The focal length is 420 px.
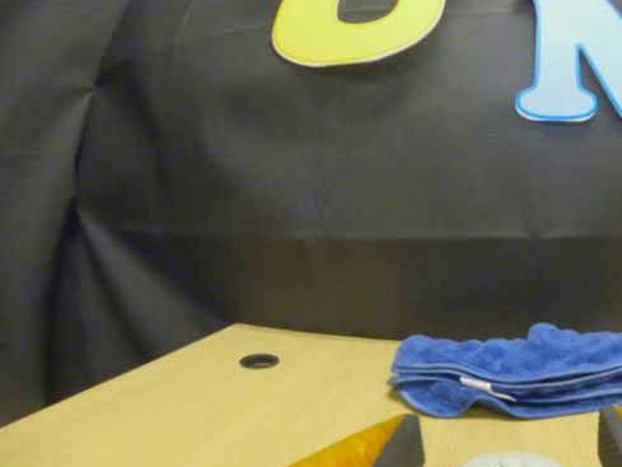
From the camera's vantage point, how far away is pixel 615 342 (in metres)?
0.40

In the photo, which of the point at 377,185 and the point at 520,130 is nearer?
the point at 520,130

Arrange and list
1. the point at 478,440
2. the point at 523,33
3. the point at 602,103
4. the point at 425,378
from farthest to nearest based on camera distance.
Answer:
the point at 523,33, the point at 602,103, the point at 425,378, the point at 478,440

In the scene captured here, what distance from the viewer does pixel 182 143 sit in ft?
2.47

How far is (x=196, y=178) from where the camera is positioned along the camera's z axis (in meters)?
0.75

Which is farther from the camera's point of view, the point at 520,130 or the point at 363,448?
the point at 520,130

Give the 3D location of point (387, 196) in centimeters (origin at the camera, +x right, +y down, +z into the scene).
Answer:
(11.6, -6.4, 61.4)

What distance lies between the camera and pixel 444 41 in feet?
1.88

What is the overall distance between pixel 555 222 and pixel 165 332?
78.1cm

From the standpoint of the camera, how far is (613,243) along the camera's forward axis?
1.535ft

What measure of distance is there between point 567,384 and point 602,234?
0.917 ft

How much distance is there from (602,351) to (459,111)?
0.45 metres

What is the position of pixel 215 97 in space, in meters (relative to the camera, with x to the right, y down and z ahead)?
(-0.203, -0.274, 0.725)

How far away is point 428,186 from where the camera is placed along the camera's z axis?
587 mm

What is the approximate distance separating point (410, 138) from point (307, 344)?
413mm

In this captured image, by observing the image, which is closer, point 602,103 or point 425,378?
point 425,378

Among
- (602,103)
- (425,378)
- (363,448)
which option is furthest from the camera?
(602,103)

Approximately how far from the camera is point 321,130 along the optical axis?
65.5cm

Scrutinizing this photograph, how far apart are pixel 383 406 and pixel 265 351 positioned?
0.26 m

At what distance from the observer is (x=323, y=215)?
0.66 metres

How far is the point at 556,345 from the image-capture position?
1.424 ft

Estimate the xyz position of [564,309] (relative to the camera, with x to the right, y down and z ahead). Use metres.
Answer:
(0.371, 0.136, 0.513)

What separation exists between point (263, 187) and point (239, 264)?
161 millimetres
